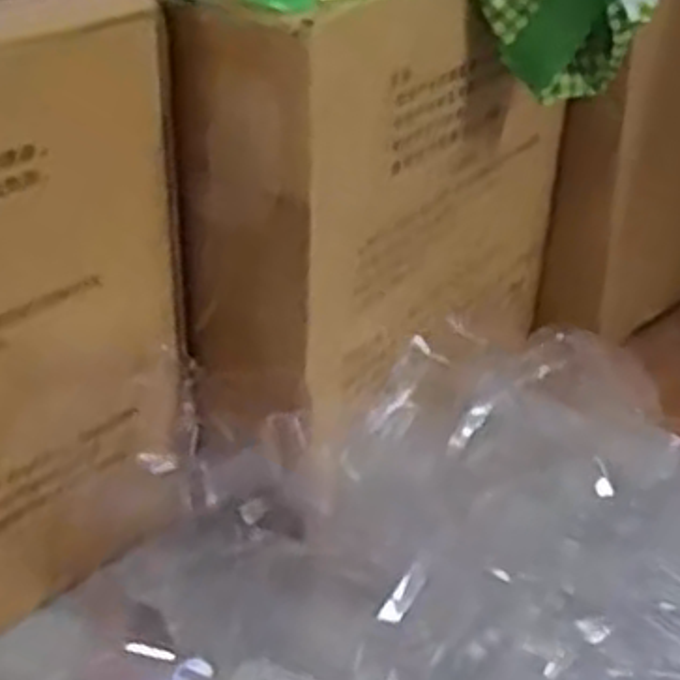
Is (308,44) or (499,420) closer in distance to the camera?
(308,44)

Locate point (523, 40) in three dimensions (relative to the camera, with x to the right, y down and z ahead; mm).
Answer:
(94, -153, 616)

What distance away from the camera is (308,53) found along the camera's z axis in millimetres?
516

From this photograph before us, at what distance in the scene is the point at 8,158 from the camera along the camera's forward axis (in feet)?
1.646

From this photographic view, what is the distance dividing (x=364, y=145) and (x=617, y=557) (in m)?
0.233

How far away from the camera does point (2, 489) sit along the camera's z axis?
0.571 metres

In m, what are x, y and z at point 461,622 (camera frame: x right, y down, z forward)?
(0.057, 0.133, 0.572)

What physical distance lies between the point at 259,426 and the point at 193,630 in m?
0.100

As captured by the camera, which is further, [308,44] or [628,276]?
[628,276]

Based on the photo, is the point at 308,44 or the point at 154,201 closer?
the point at 308,44

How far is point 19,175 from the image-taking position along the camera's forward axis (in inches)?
20.05

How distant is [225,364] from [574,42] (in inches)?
9.44

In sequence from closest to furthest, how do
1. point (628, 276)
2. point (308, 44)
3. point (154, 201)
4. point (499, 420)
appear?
point (308, 44) < point (154, 201) < point (499, 420) < point (628, 276)

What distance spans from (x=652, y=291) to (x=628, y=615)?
33.8 centimetres

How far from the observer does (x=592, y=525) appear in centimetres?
59.5

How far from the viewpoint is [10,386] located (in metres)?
0.553

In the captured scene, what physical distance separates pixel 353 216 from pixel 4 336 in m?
0.164

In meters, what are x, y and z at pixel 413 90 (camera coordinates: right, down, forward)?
(0.036, -0.121, 0.594)

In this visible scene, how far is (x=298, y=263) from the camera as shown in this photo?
1.864ft

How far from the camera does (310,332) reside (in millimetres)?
587

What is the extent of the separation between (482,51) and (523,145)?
96 mm

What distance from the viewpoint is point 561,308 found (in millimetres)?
823

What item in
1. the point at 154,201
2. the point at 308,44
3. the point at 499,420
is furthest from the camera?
the point at 499,420
